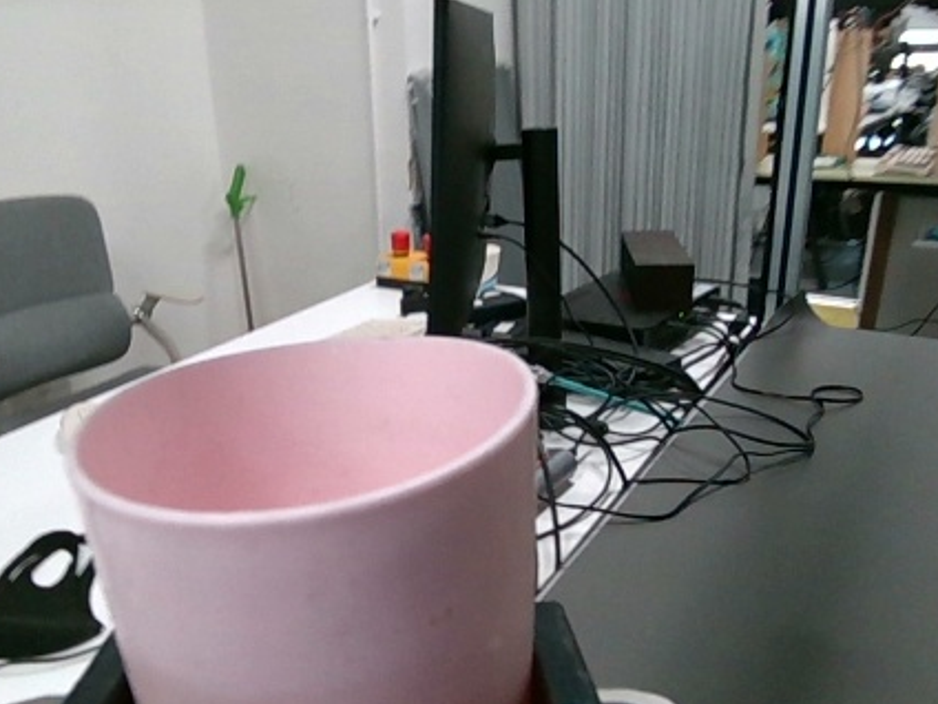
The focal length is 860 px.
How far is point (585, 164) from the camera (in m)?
2.59
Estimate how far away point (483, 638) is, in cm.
11.0
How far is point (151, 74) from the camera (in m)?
2.43
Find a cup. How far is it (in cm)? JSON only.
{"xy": [319, 589], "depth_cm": 9.7}
